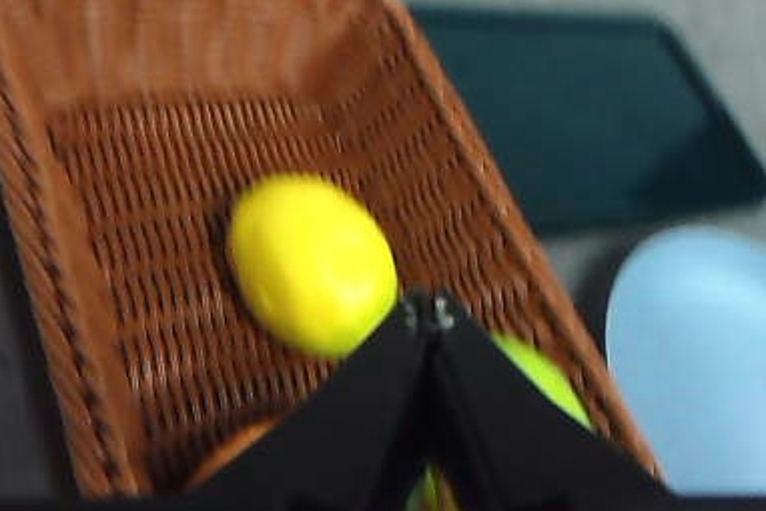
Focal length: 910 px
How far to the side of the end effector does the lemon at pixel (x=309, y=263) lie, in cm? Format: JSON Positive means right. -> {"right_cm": -4.3}
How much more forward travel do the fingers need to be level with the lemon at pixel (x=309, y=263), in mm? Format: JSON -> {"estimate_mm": 178}
